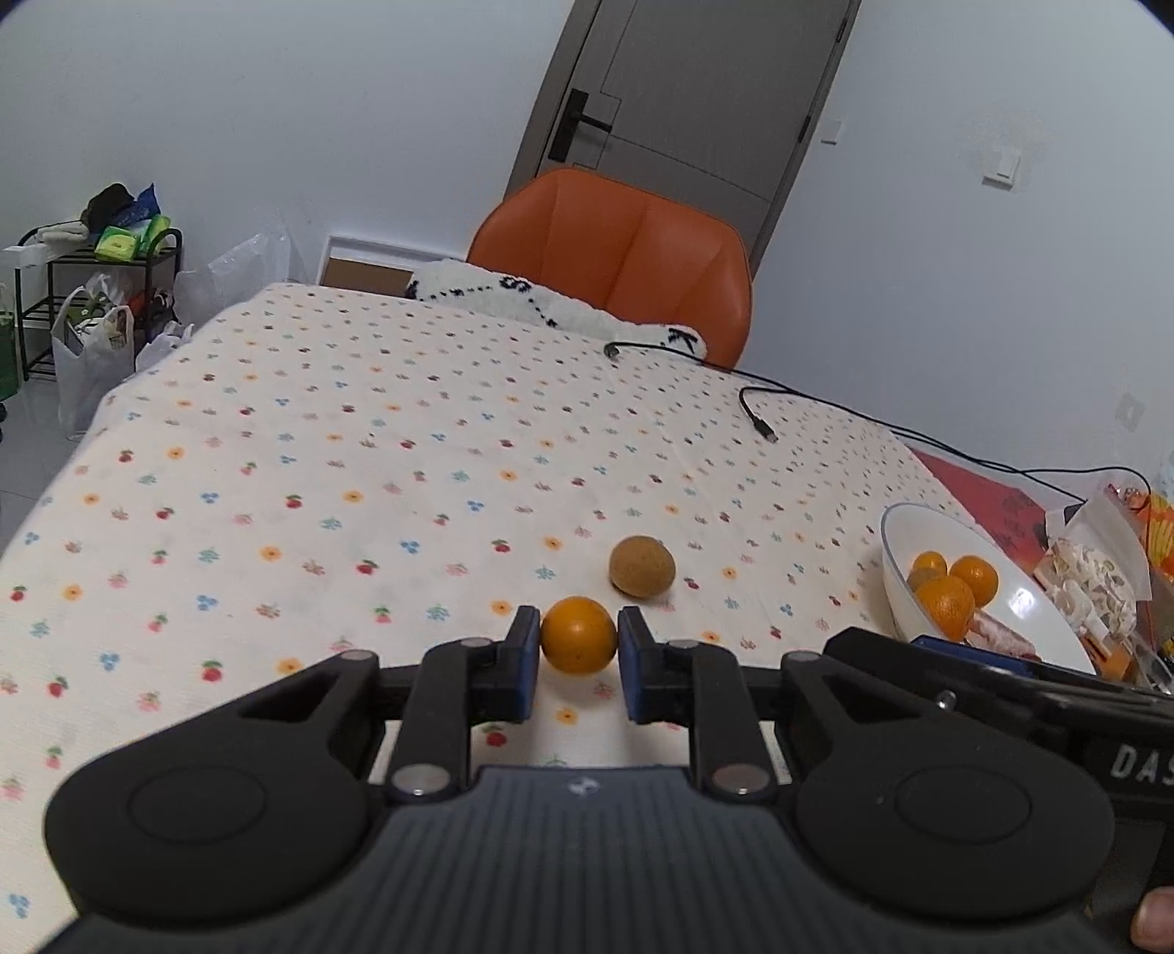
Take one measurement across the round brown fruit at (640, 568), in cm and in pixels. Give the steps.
Physical size ≈ 2.8 cm
Opposite edges: (608, 567), (676, 571)
Size in the image = sqrt((676 - 608)^2 + (571 - 567)^2) = 68 px
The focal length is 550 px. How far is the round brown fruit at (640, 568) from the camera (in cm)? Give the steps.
Depth = focal length * physical size / size in the image = 550 * 2.8 / 68 = 22.6 cm
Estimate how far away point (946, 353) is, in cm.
100.3
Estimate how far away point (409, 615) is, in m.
0.180
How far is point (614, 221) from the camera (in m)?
0.867
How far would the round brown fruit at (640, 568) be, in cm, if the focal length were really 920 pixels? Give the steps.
Depth = focal length * physical size / size in the image = 920 * 2.8 / 68 = 37.9 cm
